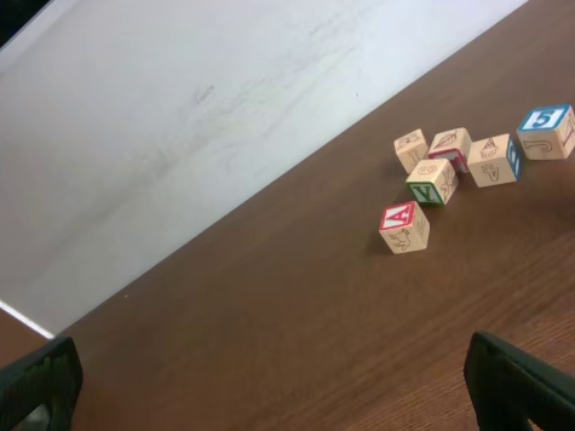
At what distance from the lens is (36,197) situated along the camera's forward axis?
23.78 inches

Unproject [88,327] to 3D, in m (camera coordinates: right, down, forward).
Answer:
(-0.338, 0.190, 0.654)

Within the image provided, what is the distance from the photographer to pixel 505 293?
261 millimetres

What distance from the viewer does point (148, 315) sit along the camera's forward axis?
1.812ft

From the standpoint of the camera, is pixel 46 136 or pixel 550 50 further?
pixel 46 136

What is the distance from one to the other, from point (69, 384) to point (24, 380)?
1.7 centimetres

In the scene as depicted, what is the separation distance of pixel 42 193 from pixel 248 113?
347 millimetres

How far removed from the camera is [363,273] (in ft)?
1.162

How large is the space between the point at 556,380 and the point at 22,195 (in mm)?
705

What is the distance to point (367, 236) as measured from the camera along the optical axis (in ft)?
1.275

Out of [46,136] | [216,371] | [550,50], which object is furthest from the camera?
[46,136]

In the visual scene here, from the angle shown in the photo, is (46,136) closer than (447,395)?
No

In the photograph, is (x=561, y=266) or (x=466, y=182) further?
(x=466, y=182)

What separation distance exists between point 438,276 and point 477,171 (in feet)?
0.327

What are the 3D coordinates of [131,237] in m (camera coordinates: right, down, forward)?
(-0.264, 0.038, 0.654)

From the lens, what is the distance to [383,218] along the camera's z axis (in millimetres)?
344

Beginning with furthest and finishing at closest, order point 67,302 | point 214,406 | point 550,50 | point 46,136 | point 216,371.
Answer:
point 67,302, point 46,136, point 550,50, point 216,371, point 214,406

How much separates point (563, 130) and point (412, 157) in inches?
5.25

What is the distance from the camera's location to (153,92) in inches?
21.92

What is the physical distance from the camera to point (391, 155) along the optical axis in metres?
0.476

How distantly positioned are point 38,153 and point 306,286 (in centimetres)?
46.4

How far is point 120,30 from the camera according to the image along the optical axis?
0.517 meters

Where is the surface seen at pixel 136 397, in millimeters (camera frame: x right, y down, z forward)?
(-165, 199, 421)
